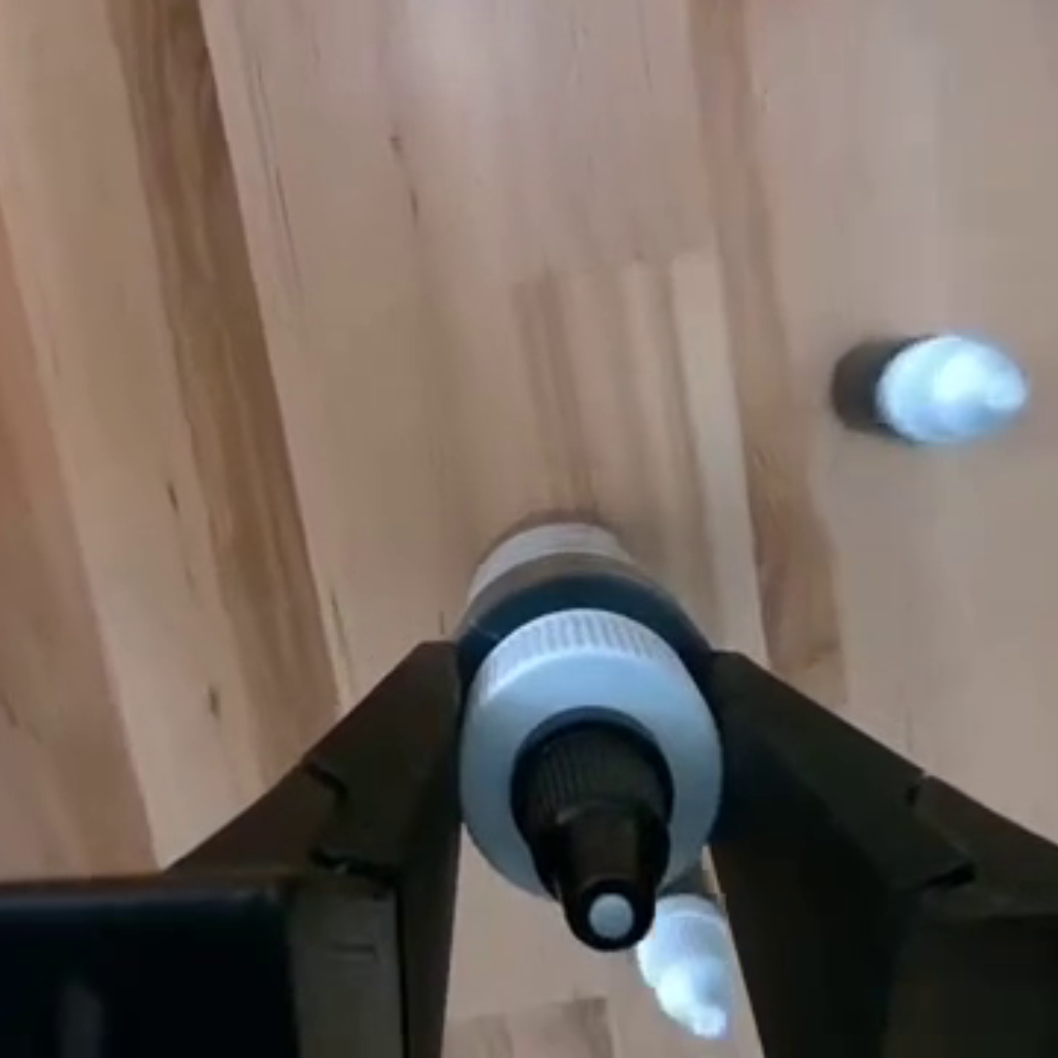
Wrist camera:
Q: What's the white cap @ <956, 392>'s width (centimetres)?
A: Looks like 2cm.
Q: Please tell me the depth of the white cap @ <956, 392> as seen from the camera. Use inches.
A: Close to 6in.
